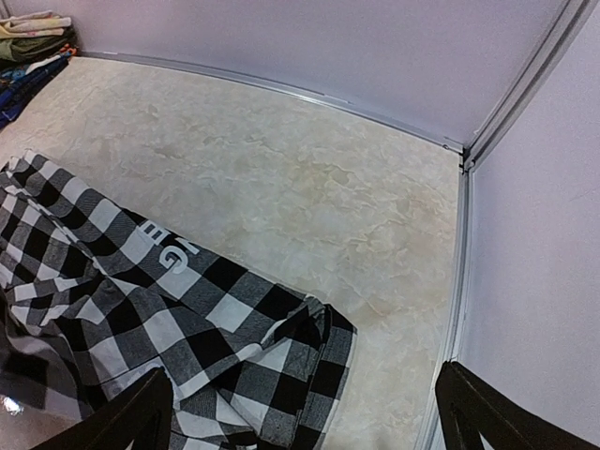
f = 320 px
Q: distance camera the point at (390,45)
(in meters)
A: 0.420 meters from the camera.
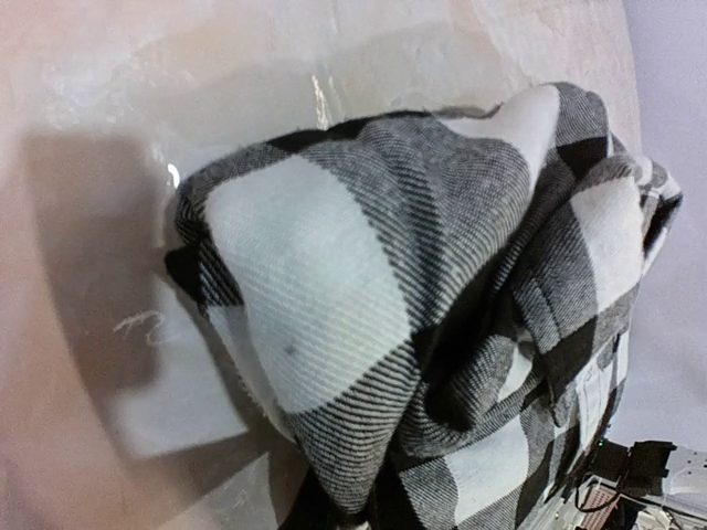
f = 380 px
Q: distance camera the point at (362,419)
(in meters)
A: 0.054 meters from the camera.
